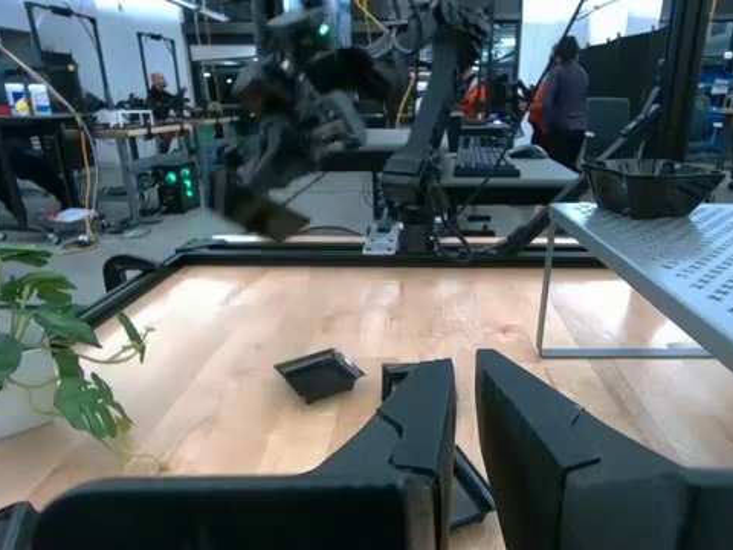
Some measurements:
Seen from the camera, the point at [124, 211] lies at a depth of 486 cm.
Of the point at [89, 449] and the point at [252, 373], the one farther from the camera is the point at [252, 373].
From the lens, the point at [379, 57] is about 62 cm away.
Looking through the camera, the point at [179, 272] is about 79 cm away.
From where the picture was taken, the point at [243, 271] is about 79 cm away.
